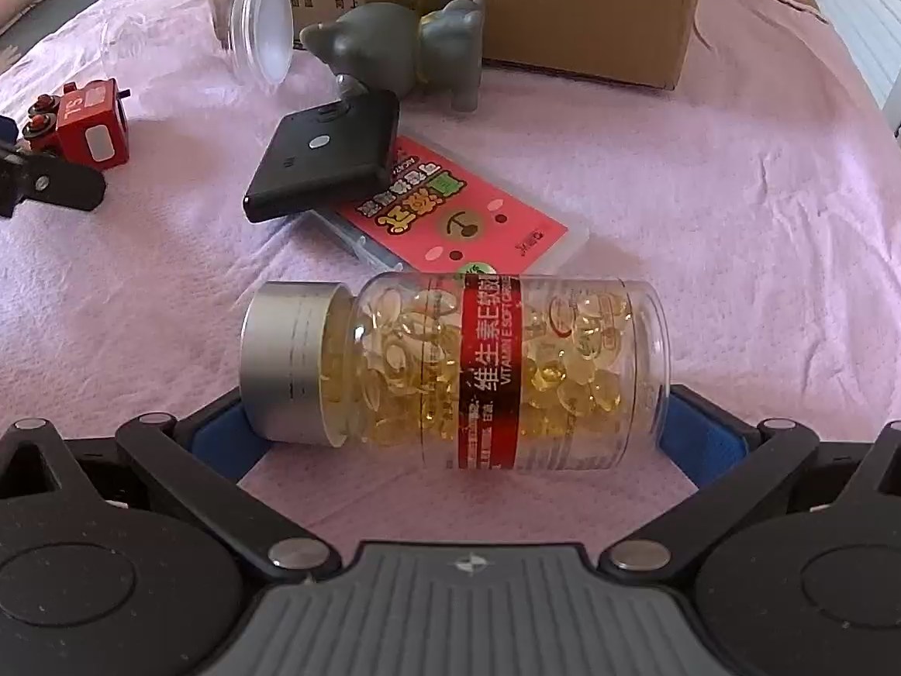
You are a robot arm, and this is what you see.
Suppose a leash fixed at the camera lets a toy go as far as the grey toy at most. Could the toy get to the jar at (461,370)?

Yes

In a camera frame with z pointing forward, is the z-offset from the grey toy to the jar positive or negative?

Negative

Counting pixel rows from the top of the image, which of the jar or the grey toy has the lower row index?

The grey toy

